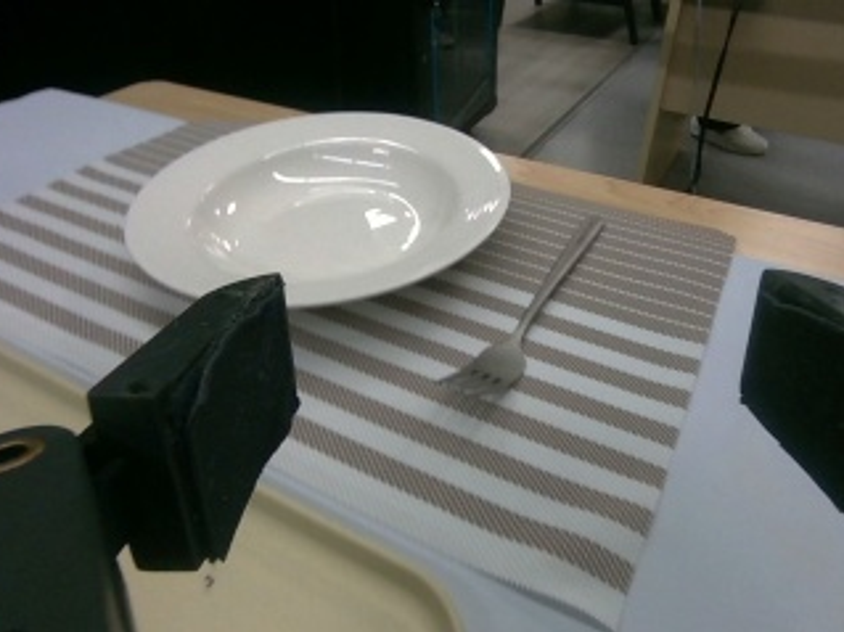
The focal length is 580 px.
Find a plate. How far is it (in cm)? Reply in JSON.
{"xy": [345, 202], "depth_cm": 37.6}
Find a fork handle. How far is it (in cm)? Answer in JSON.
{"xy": [593, 223], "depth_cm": 37.0}
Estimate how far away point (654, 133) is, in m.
1.505
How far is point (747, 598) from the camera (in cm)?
19.4
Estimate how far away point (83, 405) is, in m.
0.243
